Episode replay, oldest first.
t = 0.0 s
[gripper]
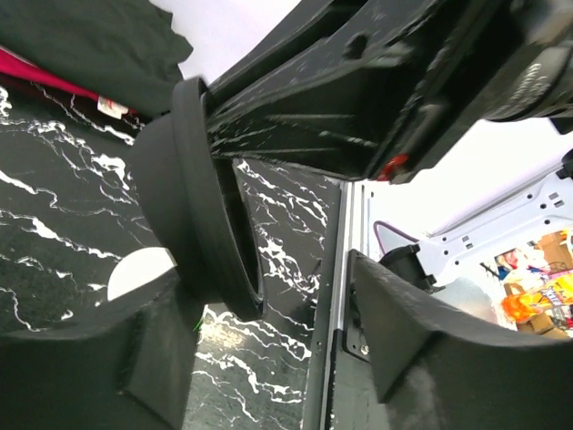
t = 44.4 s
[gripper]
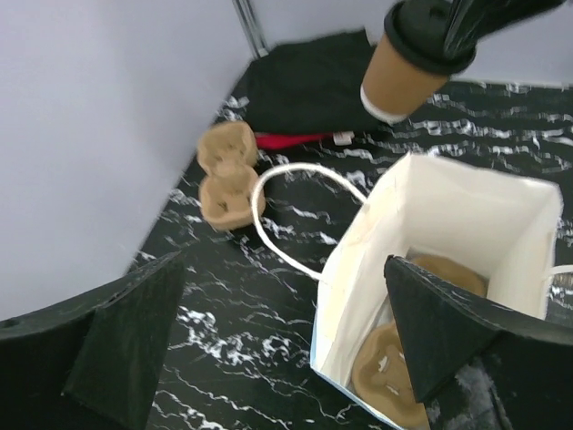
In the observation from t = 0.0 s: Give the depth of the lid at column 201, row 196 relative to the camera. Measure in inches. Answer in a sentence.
It's roughly 4 inches from the lens.
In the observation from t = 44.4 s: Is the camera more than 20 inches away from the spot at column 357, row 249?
No.
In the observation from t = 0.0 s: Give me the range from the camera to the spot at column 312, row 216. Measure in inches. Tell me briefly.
Roughly 26 inches.
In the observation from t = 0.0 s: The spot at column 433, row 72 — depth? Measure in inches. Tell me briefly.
Looks like 4 inches.
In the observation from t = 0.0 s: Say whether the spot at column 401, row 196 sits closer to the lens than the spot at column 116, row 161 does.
No.
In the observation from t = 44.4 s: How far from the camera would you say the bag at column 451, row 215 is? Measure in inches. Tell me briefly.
Estimated at 15 inches.
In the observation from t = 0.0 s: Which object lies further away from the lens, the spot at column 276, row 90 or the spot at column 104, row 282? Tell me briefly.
Looks like the spot at column 104, row 282.
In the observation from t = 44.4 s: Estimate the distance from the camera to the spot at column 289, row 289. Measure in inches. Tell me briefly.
22 inches from the camera.
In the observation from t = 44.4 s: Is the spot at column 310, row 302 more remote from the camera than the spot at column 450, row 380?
Yes.
